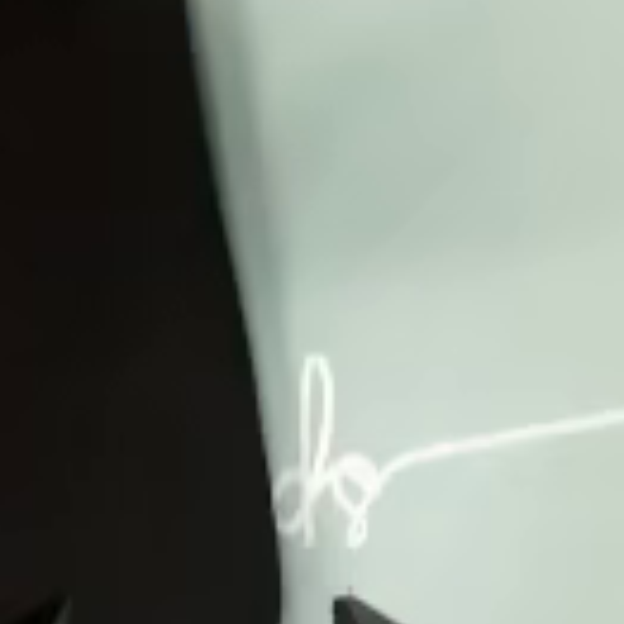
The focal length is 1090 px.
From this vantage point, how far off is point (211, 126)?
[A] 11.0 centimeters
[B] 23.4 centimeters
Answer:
B
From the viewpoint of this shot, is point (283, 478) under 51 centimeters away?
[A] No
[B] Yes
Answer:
B
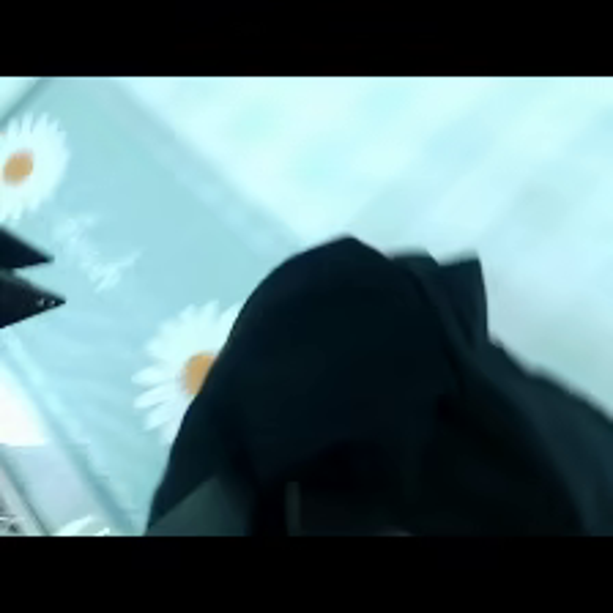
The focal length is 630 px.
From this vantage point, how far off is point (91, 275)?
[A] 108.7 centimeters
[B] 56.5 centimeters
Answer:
B
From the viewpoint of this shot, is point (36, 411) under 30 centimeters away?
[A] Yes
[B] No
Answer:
B
